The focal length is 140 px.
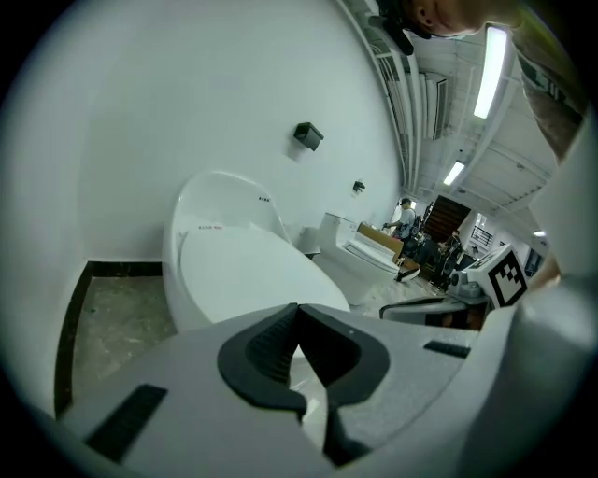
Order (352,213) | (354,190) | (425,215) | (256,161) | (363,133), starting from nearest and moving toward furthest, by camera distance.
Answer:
(256,161) → (363,133) → (354,190) → (352,213) → (425,215)

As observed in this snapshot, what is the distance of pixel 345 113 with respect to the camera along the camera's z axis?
1.030 metres

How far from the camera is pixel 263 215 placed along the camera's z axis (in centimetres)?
56.3

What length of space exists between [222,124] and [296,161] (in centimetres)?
54.0

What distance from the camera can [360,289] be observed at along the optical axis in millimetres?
1038

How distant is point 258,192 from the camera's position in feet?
1.755

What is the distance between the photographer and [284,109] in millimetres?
688

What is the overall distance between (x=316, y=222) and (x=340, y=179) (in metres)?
0.540

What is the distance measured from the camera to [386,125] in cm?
170.2

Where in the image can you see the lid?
(248, 265)

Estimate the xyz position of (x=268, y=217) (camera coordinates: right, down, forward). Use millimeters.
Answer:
(-124, -81, 579)

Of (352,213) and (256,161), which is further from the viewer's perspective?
(352,213)

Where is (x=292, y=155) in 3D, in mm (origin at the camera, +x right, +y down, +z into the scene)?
(-37, -566, 892)

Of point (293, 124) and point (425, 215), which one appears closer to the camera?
point (293, 124)

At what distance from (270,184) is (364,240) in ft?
4.675

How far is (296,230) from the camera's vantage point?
1258mm

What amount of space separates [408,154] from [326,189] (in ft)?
9.542

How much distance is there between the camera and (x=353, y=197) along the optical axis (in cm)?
179.7
